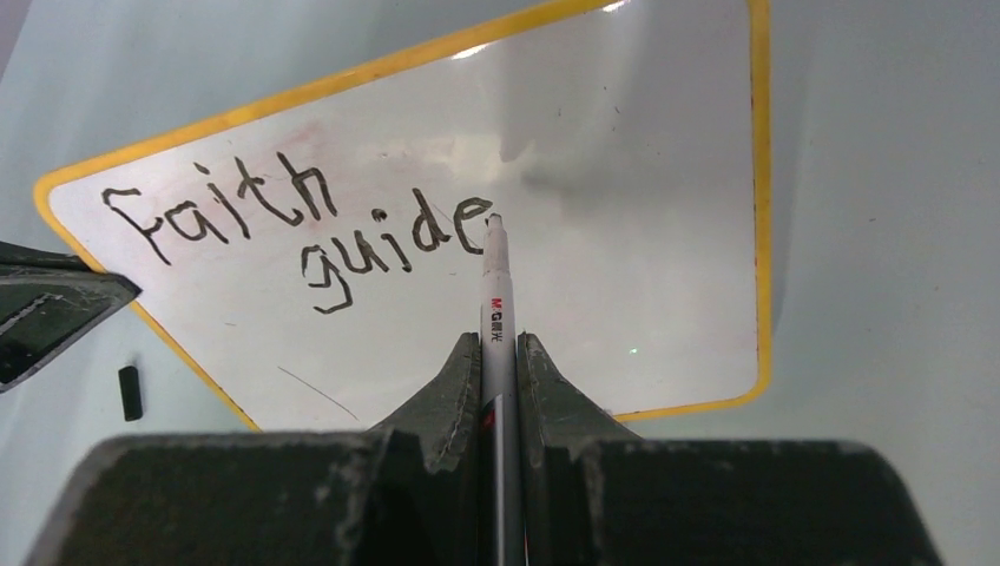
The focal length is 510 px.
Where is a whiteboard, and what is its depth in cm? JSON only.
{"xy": [285, 218], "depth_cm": 21.3}
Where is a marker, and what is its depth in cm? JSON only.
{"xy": [498, 336], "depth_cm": 12.6}
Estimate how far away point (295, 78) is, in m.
0.409
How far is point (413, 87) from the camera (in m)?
0.174
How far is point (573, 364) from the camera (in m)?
0.252
